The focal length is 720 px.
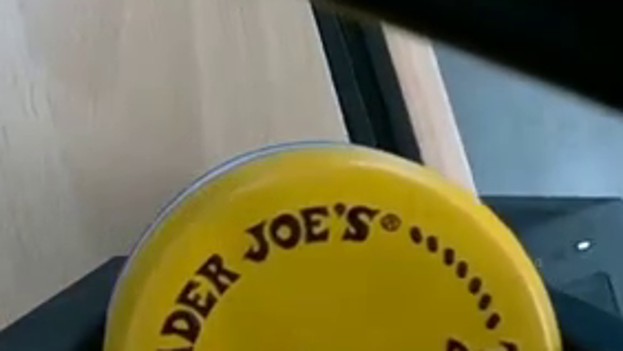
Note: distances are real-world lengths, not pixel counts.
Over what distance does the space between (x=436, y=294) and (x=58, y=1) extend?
13.6 cm

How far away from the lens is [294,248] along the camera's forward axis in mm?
69

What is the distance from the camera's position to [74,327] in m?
0.076

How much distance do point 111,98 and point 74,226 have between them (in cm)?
3.3

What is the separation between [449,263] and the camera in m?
0.072

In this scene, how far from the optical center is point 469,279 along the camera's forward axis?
72mm

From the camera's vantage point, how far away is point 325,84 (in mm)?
188

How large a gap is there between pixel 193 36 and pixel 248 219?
4.75 inches

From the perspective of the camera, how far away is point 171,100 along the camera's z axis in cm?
17.8

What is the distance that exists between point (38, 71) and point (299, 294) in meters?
0.125

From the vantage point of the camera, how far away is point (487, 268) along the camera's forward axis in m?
0.072

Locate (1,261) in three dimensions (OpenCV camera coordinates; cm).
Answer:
(-7.5, 2.1, 16.6)

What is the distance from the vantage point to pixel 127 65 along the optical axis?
0.175 metres

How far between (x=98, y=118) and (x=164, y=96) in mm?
17

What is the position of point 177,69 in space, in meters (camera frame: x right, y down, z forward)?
(-0.034, -0.027, 0.178)

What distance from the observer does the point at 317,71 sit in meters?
0.188

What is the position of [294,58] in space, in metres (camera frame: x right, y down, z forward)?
(-0.005, -0.031, 0.186)
